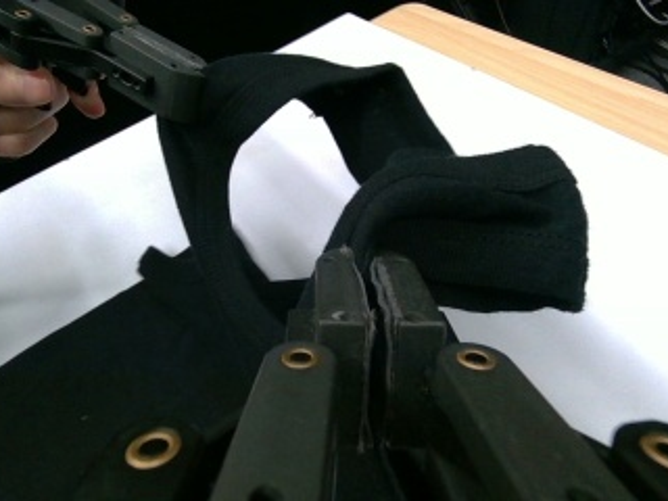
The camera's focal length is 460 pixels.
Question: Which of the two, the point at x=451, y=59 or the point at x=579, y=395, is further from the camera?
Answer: point at x=451, y=59

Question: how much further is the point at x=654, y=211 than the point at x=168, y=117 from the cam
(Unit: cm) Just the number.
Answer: 12.8

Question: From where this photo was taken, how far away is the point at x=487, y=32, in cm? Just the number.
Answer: 52.7

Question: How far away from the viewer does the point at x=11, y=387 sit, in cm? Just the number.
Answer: 30.1

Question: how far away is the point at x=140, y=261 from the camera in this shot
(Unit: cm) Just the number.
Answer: 34.3

